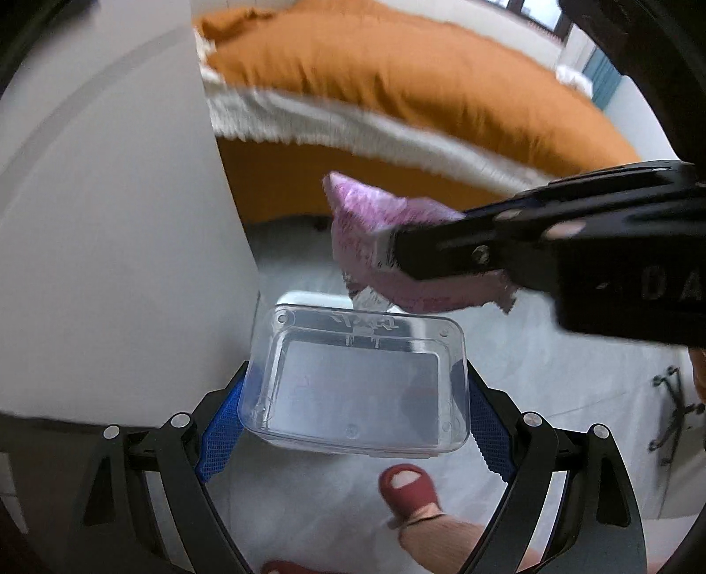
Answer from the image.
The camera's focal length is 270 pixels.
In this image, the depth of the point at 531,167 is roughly 40.0 centimetres.
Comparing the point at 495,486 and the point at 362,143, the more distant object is the point at 495,486.
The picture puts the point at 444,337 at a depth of 10.2 centimetres.
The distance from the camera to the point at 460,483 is 52.9 centimetres.
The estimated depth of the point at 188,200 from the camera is 23.5 centimetres.
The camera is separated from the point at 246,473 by 49.5 centimetres.
